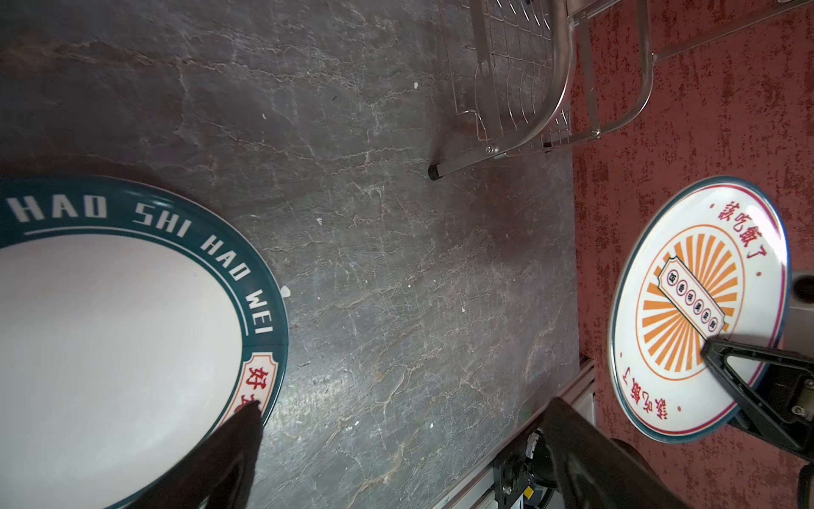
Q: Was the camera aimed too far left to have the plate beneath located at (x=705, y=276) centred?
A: yes
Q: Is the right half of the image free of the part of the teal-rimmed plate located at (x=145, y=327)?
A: yes
